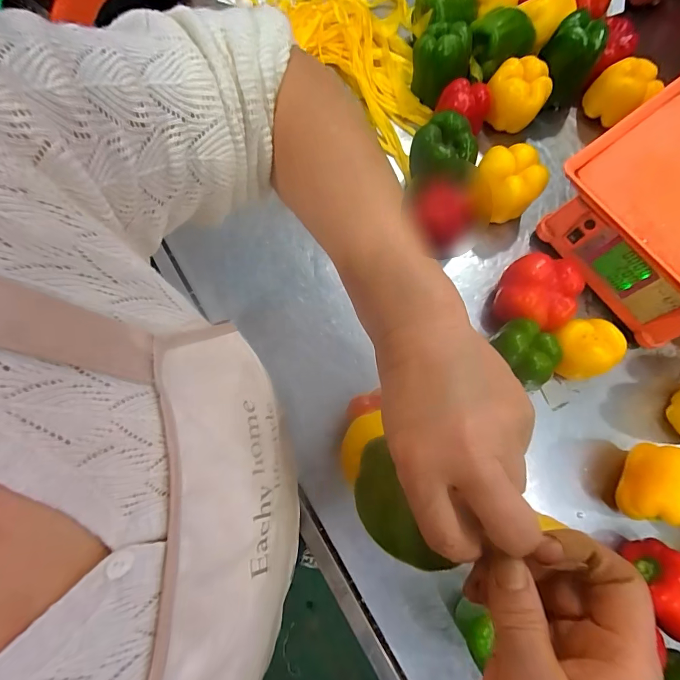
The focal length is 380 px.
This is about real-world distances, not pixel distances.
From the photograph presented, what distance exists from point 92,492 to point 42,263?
0.348 ft

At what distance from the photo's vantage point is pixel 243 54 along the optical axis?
0.223m

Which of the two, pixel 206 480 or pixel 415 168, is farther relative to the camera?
pixel 415 168

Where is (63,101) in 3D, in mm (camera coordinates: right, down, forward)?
(-122, -105, 169)

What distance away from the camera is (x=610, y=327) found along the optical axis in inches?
19.19

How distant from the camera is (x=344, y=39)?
653mm

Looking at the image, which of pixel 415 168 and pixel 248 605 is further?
pixel 415 168

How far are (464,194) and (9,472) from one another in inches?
22.07

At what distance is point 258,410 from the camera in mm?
278

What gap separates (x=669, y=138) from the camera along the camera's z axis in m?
0.488

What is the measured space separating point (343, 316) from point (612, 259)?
1.208 ft

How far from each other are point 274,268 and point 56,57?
40.9cm

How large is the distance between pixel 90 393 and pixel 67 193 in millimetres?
95

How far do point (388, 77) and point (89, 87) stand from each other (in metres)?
0.601

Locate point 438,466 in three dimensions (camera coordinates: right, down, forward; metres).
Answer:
(0.046, 0.058, 0.176)

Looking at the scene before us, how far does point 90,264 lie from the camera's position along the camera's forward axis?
0.611ft

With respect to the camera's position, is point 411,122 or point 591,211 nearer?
point 591,211

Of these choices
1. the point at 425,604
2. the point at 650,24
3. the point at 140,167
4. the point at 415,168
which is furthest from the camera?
the point at 650,24

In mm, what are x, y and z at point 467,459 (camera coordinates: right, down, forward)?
(57, 54, 173)

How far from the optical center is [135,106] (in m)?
0.192

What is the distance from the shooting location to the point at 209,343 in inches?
10.10

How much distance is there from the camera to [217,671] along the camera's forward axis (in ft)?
0.651

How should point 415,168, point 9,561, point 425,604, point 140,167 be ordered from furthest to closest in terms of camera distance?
point 415,168 → point 425,604 → point 140,167 → point 9,561
